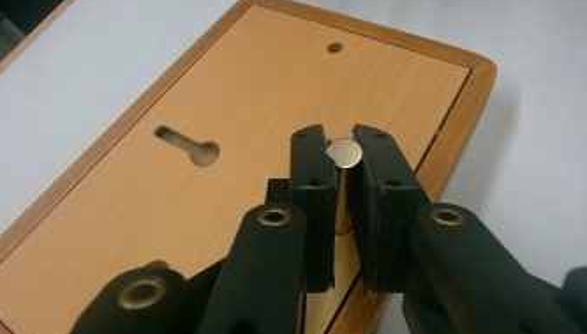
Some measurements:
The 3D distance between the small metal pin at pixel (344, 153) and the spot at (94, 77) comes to 26.4 centimetres.
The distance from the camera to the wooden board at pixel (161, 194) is 13.2 centimetres.
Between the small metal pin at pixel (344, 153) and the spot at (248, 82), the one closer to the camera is the small metal pin at pixel (344, 153).
